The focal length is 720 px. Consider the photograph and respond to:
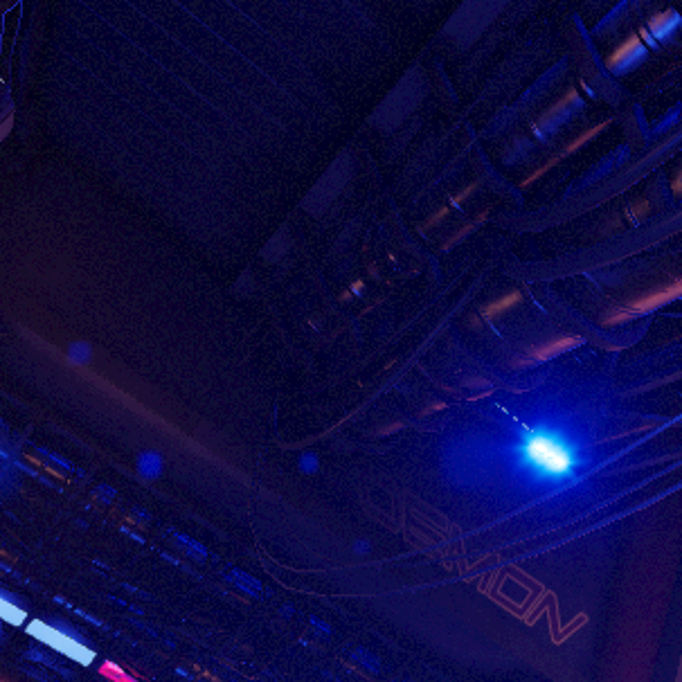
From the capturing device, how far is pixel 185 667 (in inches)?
918

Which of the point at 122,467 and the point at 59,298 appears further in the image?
the point at 122,467

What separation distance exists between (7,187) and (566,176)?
906 cm

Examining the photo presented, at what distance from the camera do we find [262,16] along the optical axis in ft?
32.9

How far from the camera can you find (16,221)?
12330 mm

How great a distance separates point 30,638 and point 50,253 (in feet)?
124

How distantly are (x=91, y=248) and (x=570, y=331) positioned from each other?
326 inches

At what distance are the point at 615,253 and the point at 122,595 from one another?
41.1 feet

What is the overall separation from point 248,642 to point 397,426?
7.81m

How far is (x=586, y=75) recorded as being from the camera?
7.62 metres

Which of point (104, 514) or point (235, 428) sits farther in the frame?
point (104, 514)

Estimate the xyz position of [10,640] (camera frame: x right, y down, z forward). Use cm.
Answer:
(-2087, 1883, 4062)

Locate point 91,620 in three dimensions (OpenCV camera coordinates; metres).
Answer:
(-8.56, 9.55, 22.53)

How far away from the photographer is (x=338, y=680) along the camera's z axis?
17.0 metres

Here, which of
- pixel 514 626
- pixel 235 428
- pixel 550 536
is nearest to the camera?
pixel 235 428

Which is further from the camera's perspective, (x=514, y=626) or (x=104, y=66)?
(x=514, y=626)

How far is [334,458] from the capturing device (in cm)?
1372

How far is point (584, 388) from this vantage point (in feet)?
53.4

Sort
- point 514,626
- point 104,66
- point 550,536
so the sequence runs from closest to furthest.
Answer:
point 104,66 < point 514,626 < point 550,536

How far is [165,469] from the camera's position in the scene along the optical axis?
45.9 feet

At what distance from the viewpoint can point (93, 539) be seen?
15.4 meters

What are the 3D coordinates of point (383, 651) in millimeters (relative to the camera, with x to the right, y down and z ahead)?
(995, 7421, 16411)

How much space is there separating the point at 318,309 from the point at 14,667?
3976 centimetres
